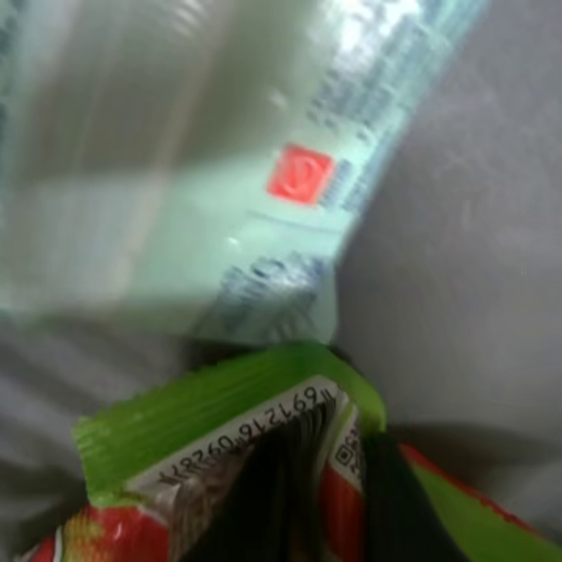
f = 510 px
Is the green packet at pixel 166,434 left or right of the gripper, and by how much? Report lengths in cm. left by 2.5
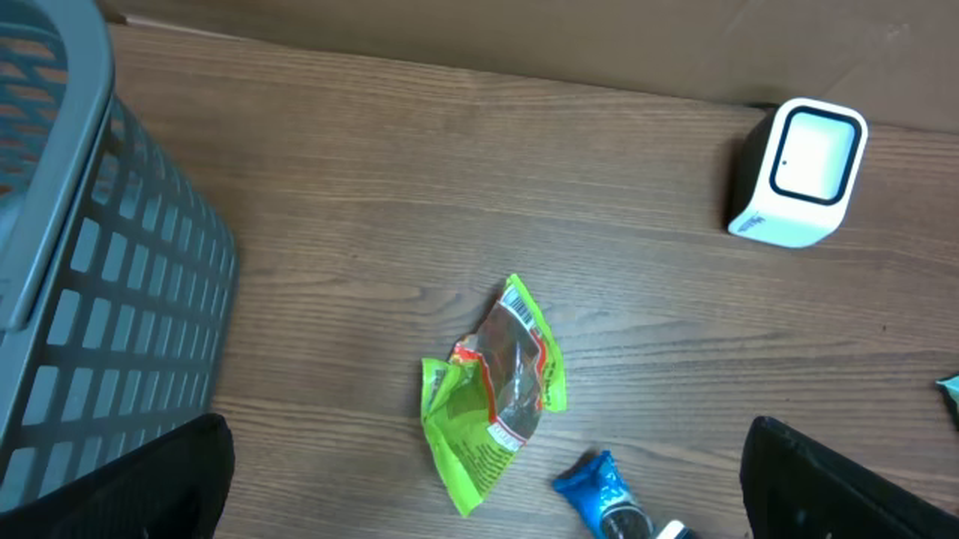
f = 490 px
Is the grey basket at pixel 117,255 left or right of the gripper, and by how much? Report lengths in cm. left by 20.8
